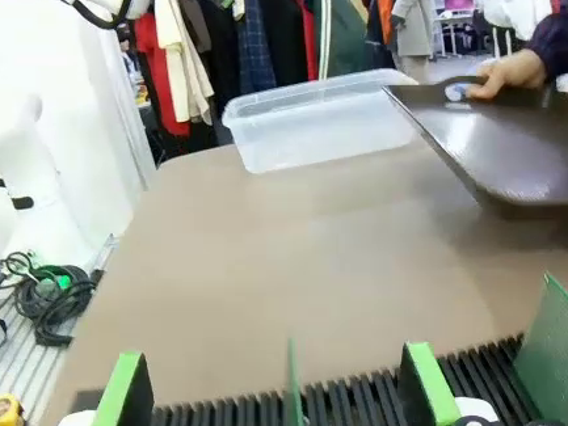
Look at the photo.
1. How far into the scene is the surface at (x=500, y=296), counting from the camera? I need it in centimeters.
38.1 cm
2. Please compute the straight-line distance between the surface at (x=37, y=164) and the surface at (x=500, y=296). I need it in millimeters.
808 mm
